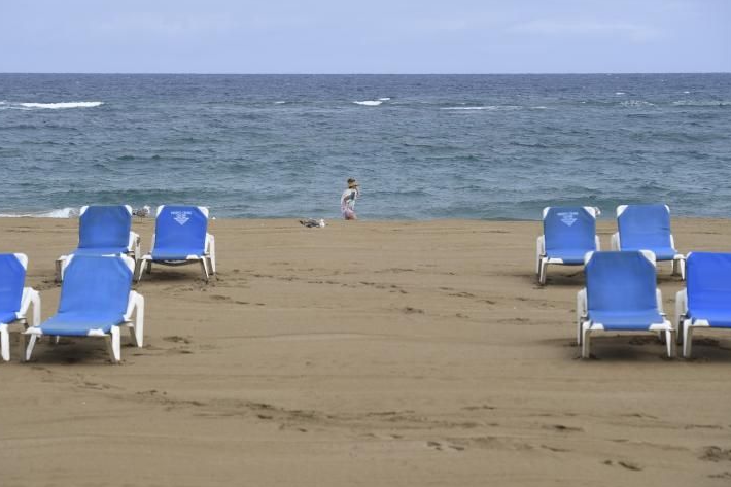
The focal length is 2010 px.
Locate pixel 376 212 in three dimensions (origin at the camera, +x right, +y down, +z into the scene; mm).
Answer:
(228, -651, 42345)

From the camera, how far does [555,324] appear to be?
60.2 feet

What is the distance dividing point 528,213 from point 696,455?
1187 inches

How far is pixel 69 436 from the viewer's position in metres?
12.3

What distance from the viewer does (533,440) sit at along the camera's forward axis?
39.9 feet

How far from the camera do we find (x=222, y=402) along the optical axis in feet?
45.0

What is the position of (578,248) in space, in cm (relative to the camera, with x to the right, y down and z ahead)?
(236, 6, 2233)

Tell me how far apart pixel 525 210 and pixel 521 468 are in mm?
31381

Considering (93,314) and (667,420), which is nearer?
(667,420)

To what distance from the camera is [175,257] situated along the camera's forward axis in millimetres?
21672

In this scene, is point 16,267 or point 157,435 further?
point 16,267

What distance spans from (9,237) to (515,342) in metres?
13.9

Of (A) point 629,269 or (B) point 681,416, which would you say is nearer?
(B) point 681,416

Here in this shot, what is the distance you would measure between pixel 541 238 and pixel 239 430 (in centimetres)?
1067

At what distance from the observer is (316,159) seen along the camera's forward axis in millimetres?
61388

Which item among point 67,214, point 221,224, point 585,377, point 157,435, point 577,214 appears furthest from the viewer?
point 67,214

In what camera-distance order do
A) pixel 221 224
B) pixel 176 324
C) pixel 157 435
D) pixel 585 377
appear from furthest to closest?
1. pixel 221 224
2. pixel 176 324
3. pixel 585 377
4. pixel 157 435

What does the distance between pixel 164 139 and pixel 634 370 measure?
192 ft

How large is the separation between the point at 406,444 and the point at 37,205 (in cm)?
3234

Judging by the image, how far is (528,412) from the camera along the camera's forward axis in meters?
13.2

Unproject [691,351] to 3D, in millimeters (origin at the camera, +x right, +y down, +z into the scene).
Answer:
(2624, 870, 16212)

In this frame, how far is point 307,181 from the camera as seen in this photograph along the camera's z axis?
5183 cm

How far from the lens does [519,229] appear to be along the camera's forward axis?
31.1 m
